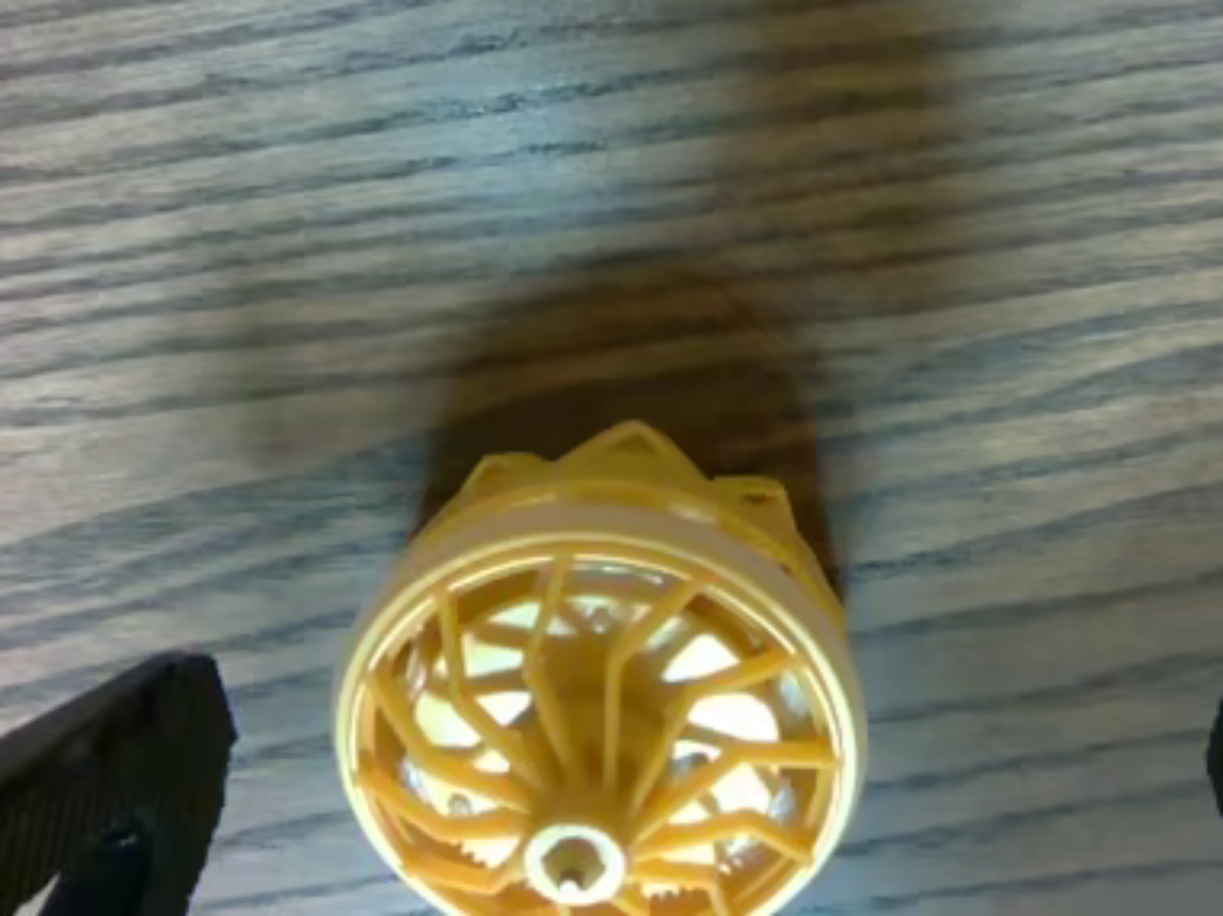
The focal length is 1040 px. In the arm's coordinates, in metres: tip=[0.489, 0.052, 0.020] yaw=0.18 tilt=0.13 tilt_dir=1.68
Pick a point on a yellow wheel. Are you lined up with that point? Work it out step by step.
Yellow wheel: pixel (603, 677)
Spot straight below the gripper: (702, 716)
Error right in the image ≈ -0.009 m
Error up in the image ≈ 0.005 m
Image right, in the arm's axes = (cos(yaw), sin(yaw)) = (cos(0.18), sin(0.18)) = (0.984, 0.179)
Image up, in the arm's axes = (-sin(yaw), cos(yaw)) = (-0.179, 0.984)
Move = error right × image right + error up × image up = -0.009 × (0.984, 0.179) + 0.005 × (-0.179, 0.984) = (-0.010, 0.003) m
Goal = tip + move = (0.489, 0.052) + (-0.010, 0.003) = (0.479, 0.055) m
Length of the move = √((-0.010)² + 0.003²) = 0.010 m
Lined up (within 0.02 m)? 0.010 < 0.02, so yes
